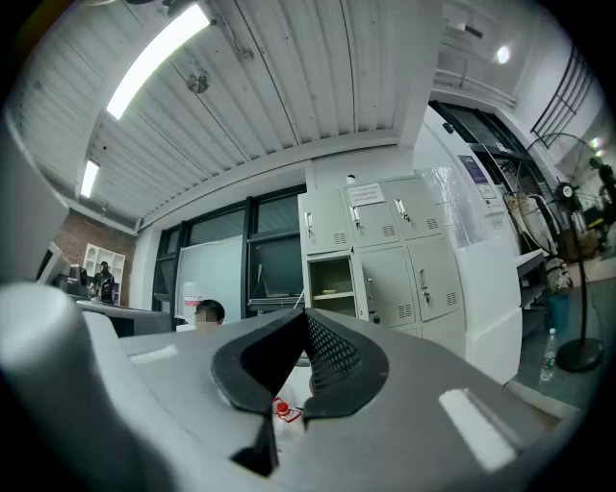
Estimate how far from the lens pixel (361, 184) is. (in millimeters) I'd say 911 mm.
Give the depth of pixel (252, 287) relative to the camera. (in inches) About 66.4 in from the camera.
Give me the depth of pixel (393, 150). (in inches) Around 57.5 in.
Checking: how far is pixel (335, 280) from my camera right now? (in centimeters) 118.0 cm.
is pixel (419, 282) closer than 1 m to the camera yes
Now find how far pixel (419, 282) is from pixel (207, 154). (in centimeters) About 257.1 cm.
